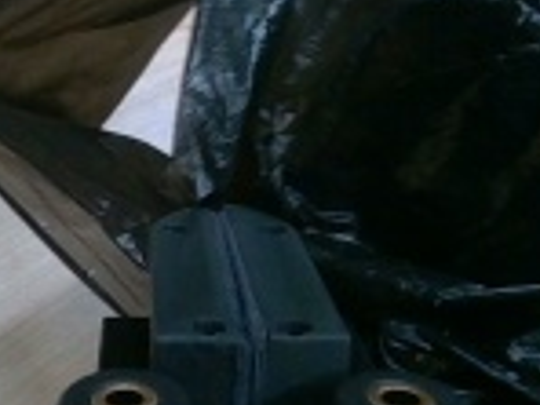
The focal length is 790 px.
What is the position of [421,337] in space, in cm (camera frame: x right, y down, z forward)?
(2.2, 2.0, 12.2)

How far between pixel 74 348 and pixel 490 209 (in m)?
0.138

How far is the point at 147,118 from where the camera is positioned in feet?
0.904

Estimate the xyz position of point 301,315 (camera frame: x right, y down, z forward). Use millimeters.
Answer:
(3, 12, 86)

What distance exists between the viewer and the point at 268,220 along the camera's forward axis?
0.117 meters

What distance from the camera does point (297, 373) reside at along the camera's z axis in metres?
0.082

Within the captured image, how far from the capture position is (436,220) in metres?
0.133

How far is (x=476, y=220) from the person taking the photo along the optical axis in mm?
135

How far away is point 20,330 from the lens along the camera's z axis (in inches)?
8.99

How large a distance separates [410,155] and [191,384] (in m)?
0.073

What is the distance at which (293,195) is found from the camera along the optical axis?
0.438 feet

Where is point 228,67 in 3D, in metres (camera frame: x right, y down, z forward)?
(-0.007, -0.022, 0.130)

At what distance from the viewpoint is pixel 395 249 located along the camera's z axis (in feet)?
0.436

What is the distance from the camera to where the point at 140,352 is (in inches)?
3.65
